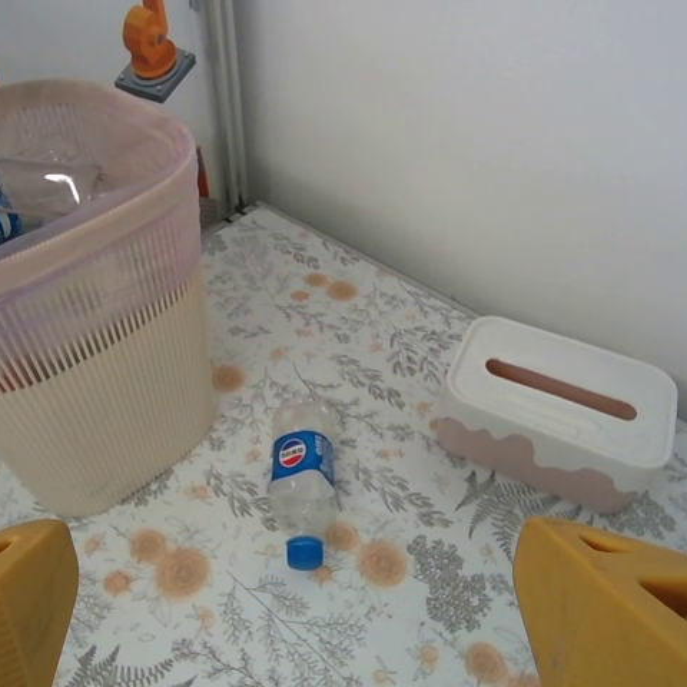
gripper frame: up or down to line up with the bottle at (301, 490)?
down
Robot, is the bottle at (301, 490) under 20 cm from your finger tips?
no
